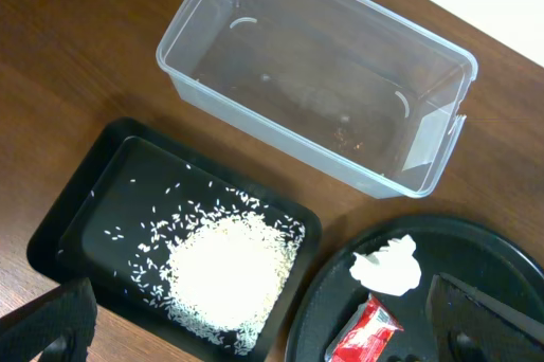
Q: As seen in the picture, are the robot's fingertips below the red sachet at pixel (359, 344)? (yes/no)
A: no
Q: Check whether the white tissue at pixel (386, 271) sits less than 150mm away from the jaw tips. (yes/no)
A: no
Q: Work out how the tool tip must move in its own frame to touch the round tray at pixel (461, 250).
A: 249mm to the right, 206mm down, 275mm forward
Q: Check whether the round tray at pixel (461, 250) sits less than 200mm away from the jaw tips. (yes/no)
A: no
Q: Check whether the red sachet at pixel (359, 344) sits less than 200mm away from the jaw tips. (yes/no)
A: no
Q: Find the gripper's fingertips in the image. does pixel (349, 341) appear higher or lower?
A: lower
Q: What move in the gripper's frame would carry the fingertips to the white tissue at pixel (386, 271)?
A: 135mm to the right, 193mm down, 222mm forward
